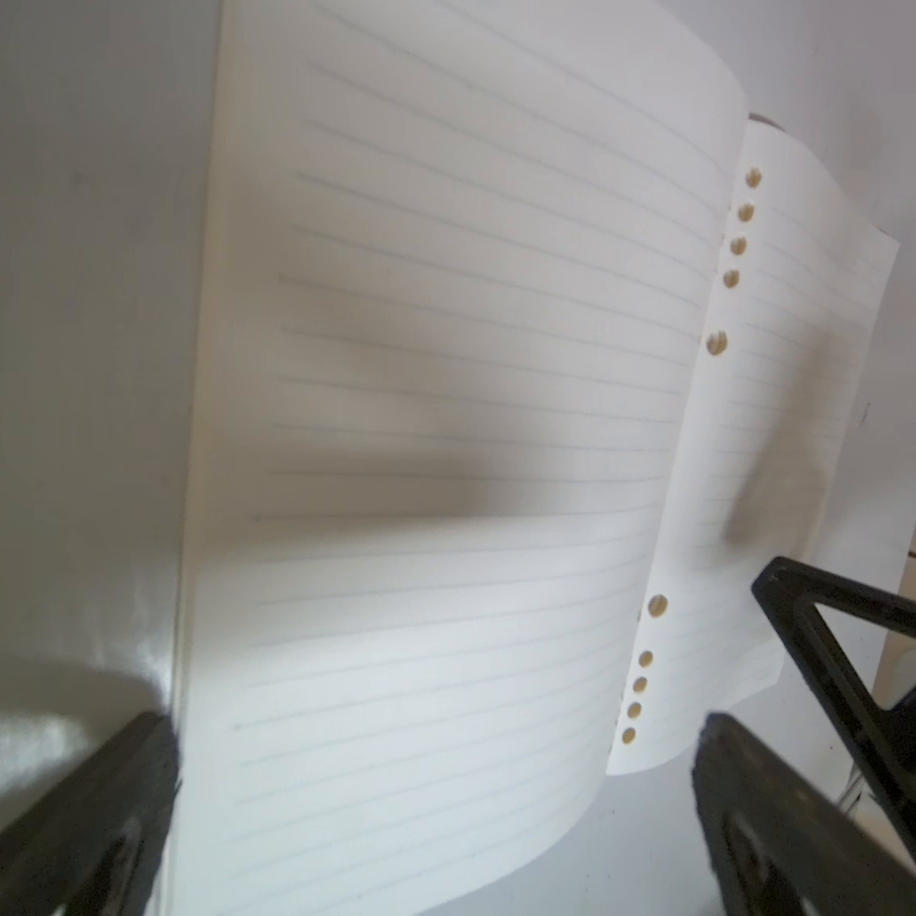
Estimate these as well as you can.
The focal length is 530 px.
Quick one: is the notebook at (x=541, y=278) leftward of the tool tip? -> No
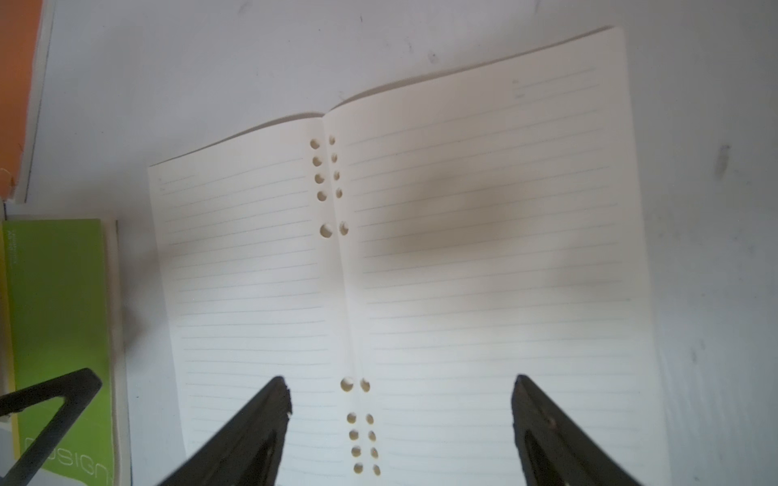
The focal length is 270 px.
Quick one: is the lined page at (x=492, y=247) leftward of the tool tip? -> No
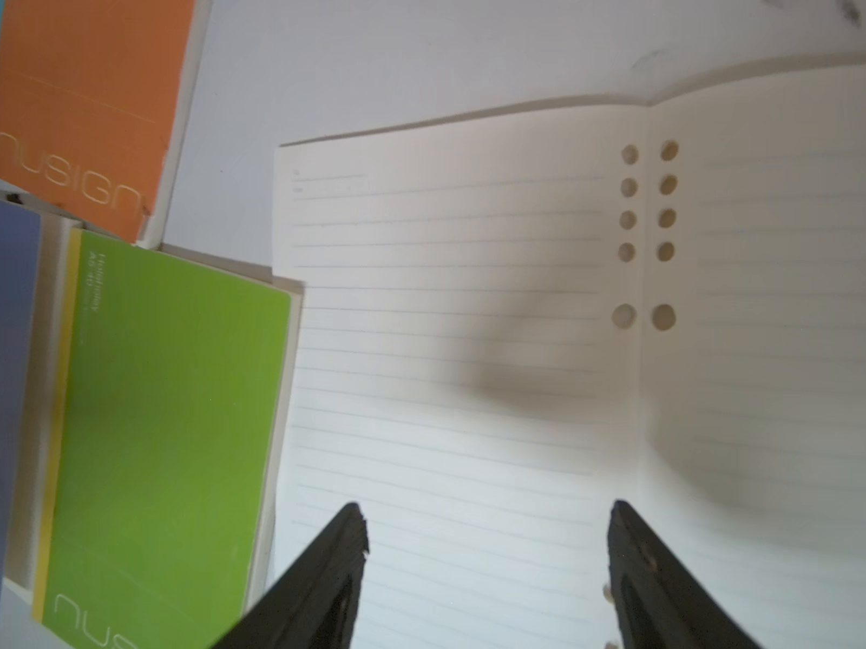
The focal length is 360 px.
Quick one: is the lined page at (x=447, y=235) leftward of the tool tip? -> Yes
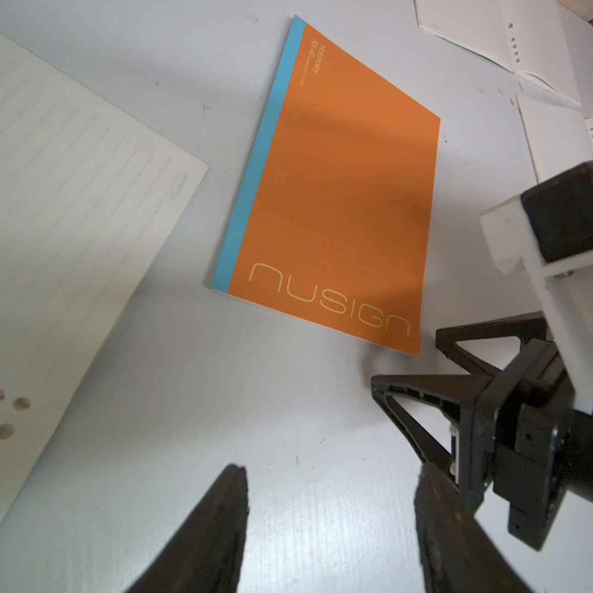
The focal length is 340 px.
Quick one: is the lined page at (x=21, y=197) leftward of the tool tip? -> Yes
